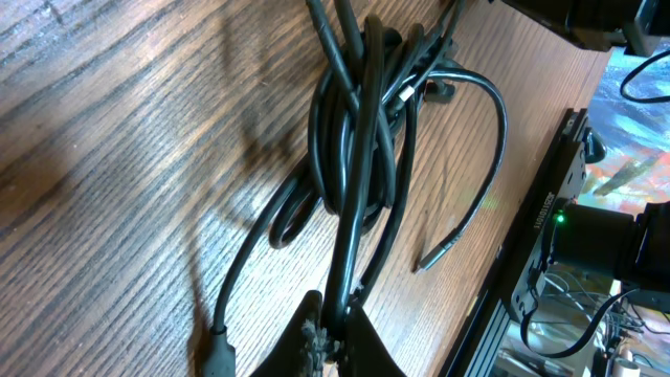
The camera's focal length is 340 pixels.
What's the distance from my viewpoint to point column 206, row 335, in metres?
That's 0.14 metres.

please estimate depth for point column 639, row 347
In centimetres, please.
Looks like 133 centimetres.

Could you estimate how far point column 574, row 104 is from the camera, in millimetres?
Point column 574, row 104 sits about 414 millimetres away.

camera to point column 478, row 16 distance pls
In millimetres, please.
That's 234 millimetres.

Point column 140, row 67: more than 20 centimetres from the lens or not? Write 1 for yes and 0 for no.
0

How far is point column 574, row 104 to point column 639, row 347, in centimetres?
I'd say 147 centimetres.

